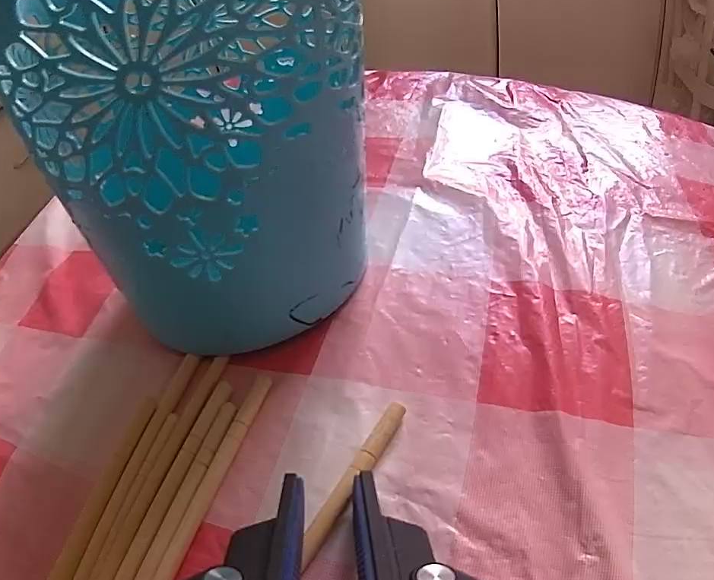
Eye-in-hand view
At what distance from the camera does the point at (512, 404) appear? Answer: ~13.8 cm
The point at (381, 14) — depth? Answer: ~95.7 cm
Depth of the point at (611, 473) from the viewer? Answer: ~11.7 cm
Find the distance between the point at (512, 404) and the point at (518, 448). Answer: ~1.5 cm
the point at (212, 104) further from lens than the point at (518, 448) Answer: no
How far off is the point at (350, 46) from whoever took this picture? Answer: ~12.0 cm
